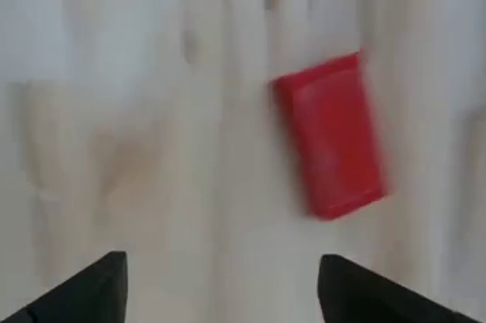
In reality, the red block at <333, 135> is 35mm wide.
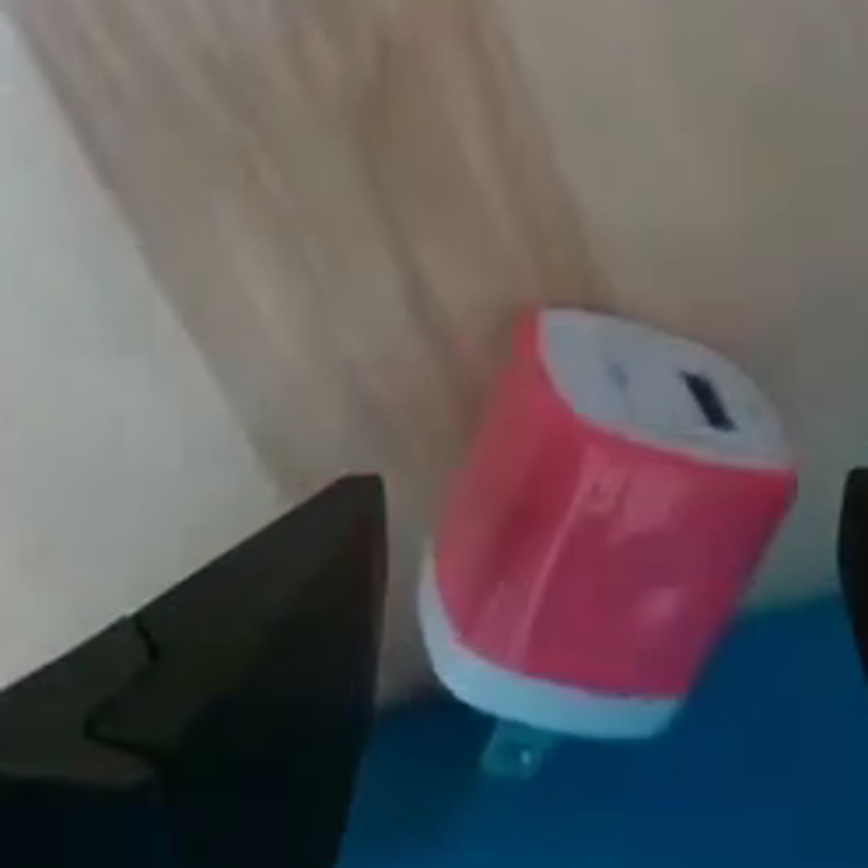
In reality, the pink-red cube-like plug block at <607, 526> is 31mm wide.
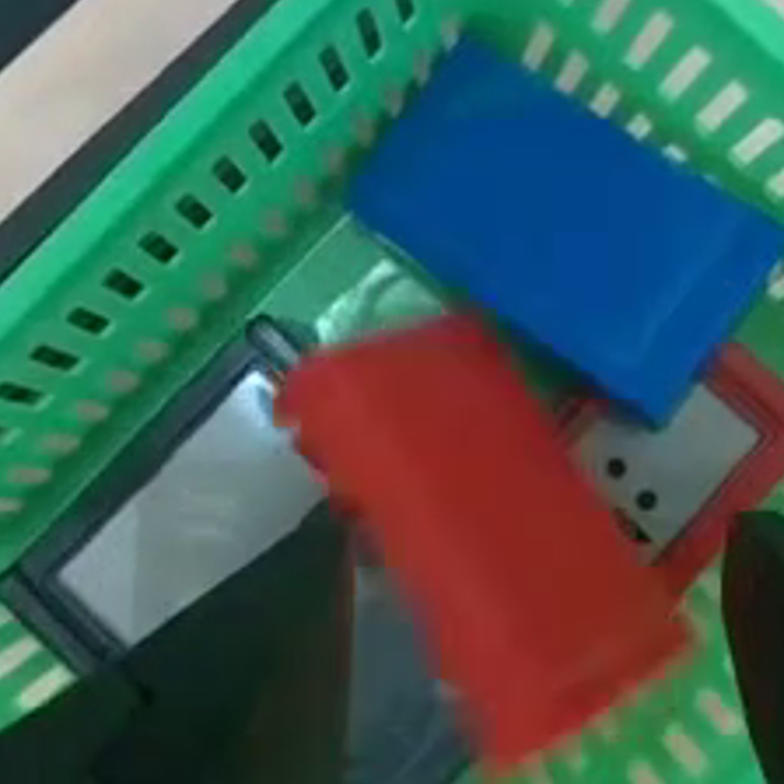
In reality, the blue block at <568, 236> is 36mm wide.
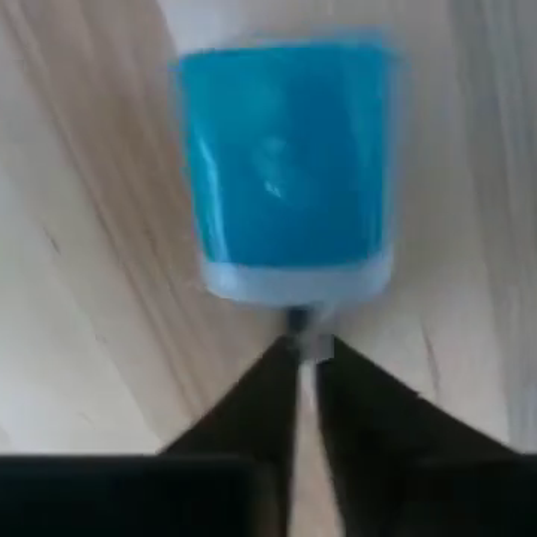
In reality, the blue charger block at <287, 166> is 33mm wide.
